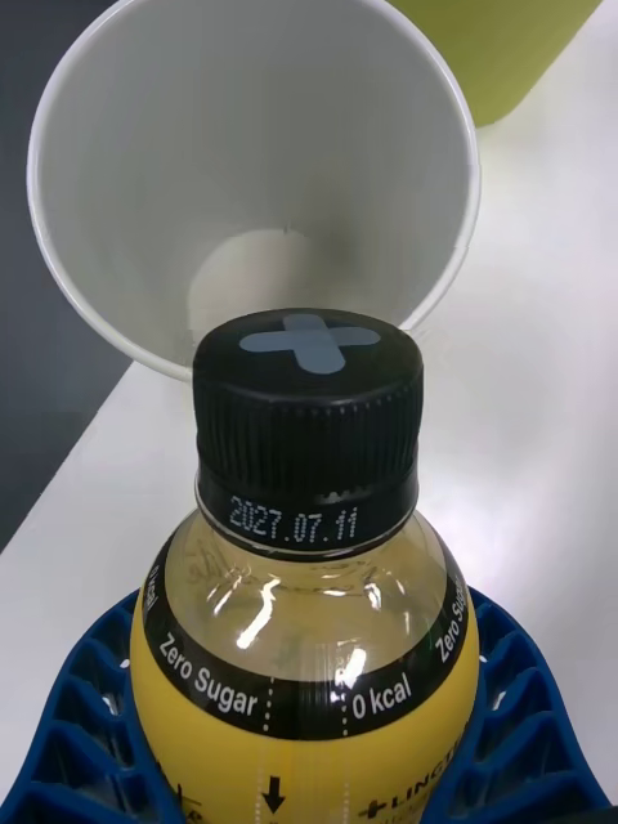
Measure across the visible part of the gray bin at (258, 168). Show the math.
Physical size ≈ 20.5 cm
Edges: (27, 191), (478, 191)
Size in pixels = 478 - 27 = 451 px
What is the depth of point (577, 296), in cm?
47.0
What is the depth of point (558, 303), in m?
0.469
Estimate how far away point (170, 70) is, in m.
0.276
